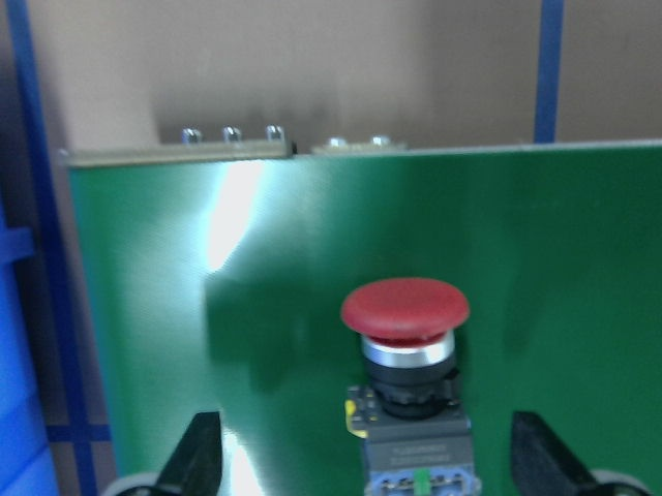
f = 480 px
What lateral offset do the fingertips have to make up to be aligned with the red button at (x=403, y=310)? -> 1.1 centimetres right to line up with the red button at (x=403, y=310).
